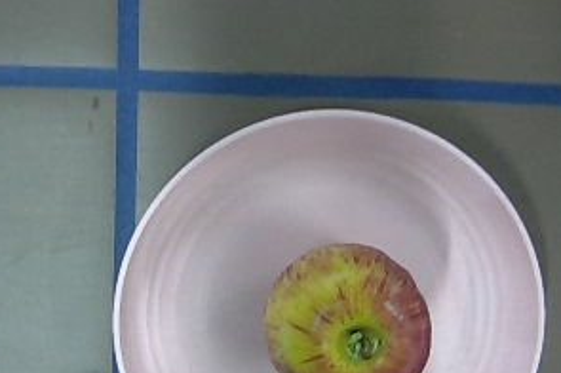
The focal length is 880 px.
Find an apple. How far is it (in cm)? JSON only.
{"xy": [347, 316], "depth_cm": 36.1}
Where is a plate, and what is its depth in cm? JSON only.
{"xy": [295, 183], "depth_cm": 41.6}
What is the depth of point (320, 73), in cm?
41.3
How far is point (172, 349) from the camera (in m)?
0.430
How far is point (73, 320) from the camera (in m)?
0.435
